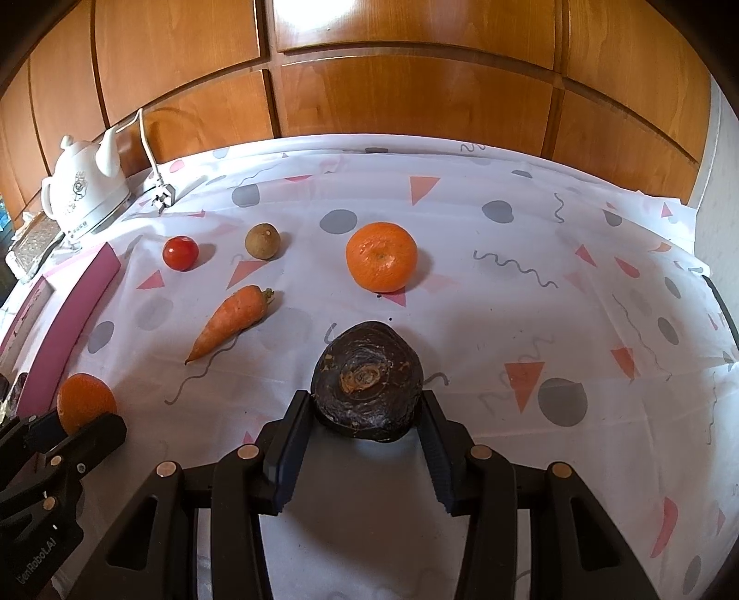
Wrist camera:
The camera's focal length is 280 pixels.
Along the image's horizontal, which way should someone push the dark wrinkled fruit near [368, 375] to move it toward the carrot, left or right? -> left
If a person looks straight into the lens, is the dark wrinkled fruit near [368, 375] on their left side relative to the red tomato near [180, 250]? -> yes
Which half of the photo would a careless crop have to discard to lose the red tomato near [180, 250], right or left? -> left
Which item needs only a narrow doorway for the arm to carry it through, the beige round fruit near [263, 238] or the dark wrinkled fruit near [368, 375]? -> the beige round fruit
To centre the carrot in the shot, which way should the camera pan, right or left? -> left
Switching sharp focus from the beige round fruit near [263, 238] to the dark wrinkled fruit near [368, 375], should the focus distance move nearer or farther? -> nearer
